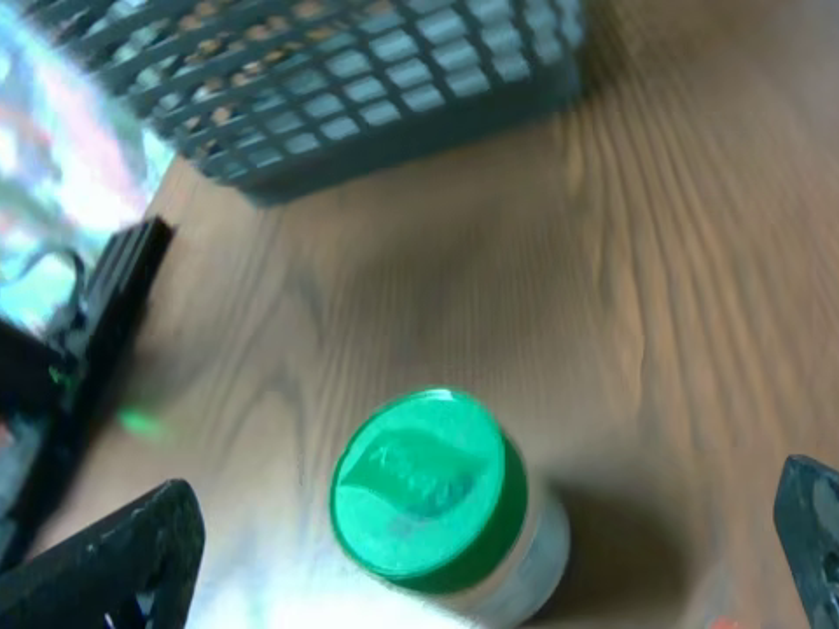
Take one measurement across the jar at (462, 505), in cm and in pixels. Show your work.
True size ≈ 5.7 cm
Edges: (386, 582), (517, 451)
Size in pixels = √((517 − 386)² + (582 − 451)²) = 185 px
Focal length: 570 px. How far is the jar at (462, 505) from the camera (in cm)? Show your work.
Depth = focal length × true size / size in pixels = 570 × 5.7 / 185 = 17.6 cm
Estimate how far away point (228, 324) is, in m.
0.434
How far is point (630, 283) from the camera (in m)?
0.305
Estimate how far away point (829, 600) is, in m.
0.083
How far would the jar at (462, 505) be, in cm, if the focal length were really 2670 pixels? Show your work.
Depth = focal length × true size / size in pixels = 2670 × 5.7 / 185 = 82.3 cm
